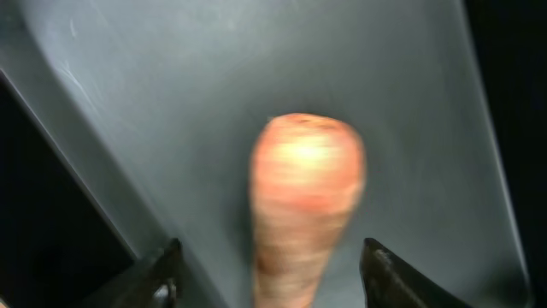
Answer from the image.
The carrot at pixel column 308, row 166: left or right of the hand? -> right
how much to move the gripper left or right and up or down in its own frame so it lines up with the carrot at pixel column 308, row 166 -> right by 0.012 m; up by 0.030 m
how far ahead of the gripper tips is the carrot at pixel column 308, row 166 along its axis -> 0.006 m
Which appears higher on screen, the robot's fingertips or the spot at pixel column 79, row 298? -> the robot's fingertips
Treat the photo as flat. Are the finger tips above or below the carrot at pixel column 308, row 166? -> below
